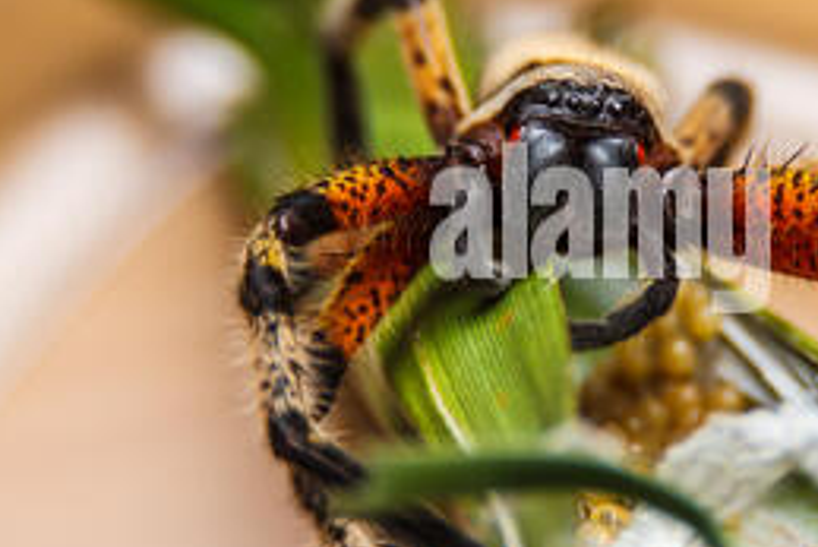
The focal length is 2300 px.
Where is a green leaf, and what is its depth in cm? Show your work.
Pixel: (522, 479)
Edges: (336, 497), (712, 516)
Span in the image = √((712 - 336)² + (516 - 497)²) = 376 px
Physical span ≈ 1.5 cm
Depth = focal length · physical span / span in the image = 2300 · 1.5 / 376 = 9.2 cm
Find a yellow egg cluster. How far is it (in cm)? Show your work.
Pixel: (655, 396)
Edges: (585, 532), (705, 289)
Span in the image = √((705 - 585)² + (532 - 289)²) = 271 px
Physical span ≈ 1.4 cm
Depth = focal length · physical span / span in the image = 2300 · 1.4 / 271 = 11.9 cm
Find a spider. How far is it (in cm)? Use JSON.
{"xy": [557, 131], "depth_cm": 11.8}
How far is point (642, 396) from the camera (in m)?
0.12
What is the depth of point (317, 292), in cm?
11.6
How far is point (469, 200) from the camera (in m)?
0.12
